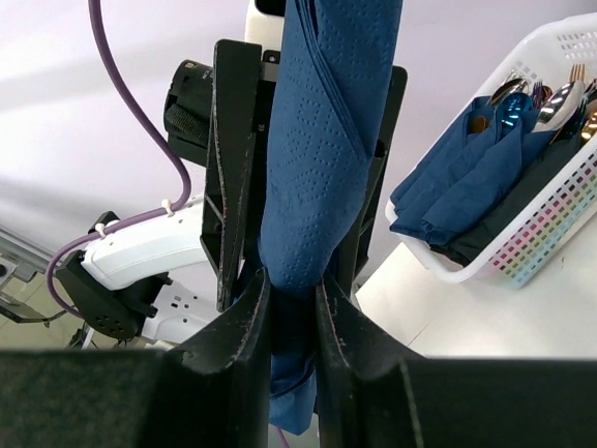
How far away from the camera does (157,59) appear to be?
0.66 metres

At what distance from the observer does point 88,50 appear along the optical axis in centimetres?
63.8

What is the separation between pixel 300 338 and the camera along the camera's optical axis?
13.1 cm

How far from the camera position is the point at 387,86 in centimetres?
11.0

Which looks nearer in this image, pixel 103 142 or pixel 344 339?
pixel 344 339

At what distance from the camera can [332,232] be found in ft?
0.40

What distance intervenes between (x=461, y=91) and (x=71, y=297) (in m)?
0.69

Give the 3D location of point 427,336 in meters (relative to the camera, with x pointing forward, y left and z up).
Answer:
(0.560, -0.181, -0.158)

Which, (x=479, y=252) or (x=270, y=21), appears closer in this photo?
(x=270, y=21)

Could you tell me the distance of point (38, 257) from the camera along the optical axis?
750 mm

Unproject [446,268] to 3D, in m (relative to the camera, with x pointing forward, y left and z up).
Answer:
(0.451, -0.166, -0.050)

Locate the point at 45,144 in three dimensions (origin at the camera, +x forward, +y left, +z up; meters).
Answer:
(0.690, 0.436, 0.137)

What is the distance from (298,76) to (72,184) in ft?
2.42

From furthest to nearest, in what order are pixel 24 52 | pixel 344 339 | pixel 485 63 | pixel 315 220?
pixel 485 63 → pixel 24 52 → pixel 315 220 → pixel 344 339

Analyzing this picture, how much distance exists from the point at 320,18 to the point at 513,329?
0.46m

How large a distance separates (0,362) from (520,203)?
1.551ft

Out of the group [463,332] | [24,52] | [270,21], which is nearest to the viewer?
[270,21]

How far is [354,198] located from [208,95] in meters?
0.19

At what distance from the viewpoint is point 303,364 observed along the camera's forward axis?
0.443 feet

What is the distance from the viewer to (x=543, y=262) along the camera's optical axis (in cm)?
45.5

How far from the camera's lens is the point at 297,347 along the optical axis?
0.13m

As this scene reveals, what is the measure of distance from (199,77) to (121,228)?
0.21 meters
